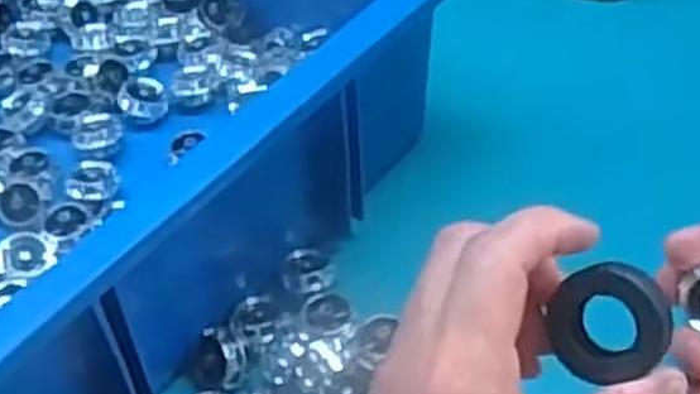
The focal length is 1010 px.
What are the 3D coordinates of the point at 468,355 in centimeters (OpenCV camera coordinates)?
(3.2, 4.3, 28.0)

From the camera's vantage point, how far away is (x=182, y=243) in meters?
0.410

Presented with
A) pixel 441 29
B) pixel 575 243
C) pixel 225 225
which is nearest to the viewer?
pixel 575 243

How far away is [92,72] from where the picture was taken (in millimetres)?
523

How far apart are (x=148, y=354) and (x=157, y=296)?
0.023 metres

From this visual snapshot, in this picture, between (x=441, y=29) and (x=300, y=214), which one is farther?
(x=441, y=29)

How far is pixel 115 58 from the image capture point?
52.8cm

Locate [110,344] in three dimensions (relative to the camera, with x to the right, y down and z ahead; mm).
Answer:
(-81, 49, 344)

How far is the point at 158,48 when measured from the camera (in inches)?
21.63

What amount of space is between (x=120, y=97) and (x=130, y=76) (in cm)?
1.7

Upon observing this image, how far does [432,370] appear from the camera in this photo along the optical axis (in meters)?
0.283

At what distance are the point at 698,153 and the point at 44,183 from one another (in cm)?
31.5

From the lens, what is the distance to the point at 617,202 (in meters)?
0.477

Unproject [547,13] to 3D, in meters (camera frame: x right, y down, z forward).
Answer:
(0.122, -0.113, 0.619)

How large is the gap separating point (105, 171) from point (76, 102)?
6.2 cm

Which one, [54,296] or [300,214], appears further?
[300,214]

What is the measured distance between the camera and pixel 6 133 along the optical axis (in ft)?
1.653

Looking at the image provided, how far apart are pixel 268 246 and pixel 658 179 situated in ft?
0.629

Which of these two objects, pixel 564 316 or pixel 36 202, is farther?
pixel 36 202

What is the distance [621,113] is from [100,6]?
0.295m

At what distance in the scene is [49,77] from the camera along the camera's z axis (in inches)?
21.00

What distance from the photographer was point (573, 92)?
0.552 metres

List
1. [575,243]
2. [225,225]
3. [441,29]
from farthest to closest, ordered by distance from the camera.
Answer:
1. [441,29]
2. [225,225]
3. [575,243]
